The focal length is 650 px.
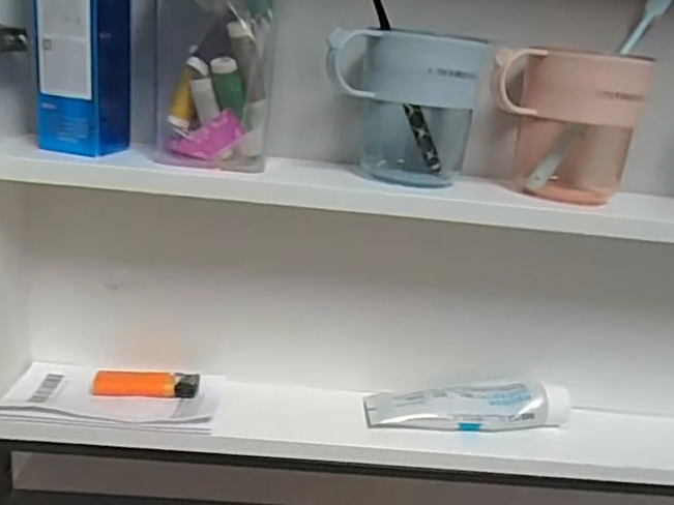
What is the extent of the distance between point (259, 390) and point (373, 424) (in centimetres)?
10.1

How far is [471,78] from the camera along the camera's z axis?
1.441ft

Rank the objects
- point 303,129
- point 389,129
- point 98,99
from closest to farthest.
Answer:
point 98,99 → point 389,129 → point 303,129

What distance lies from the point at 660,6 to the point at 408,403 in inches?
13.88

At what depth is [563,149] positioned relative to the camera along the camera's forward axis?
1.533ft

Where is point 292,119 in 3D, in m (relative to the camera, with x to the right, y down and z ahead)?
(-0.036, -0.106, 0.522)

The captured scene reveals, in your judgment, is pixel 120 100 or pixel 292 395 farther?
pixel 292 395

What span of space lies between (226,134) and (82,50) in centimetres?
10.4

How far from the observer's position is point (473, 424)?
516 millimetres

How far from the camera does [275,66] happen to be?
0.504m

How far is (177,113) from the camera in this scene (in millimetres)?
450

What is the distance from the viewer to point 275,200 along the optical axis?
0.478 metres

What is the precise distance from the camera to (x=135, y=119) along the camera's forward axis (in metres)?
0.474

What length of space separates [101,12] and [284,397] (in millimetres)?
317

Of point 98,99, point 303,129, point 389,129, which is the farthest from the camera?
point 303,129

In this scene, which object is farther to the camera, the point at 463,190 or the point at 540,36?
the point at 540,36

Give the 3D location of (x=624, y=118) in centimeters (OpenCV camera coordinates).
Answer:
(20.4, -9.5, 46.1)

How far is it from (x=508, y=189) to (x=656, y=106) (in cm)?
15.9

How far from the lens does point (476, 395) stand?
535 millimetres

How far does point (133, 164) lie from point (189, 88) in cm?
6.6

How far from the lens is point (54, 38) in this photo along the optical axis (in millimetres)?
417

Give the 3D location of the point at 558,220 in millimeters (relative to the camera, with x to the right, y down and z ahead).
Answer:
(171, -24, 503)

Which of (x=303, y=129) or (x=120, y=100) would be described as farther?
(x=303, y=129)
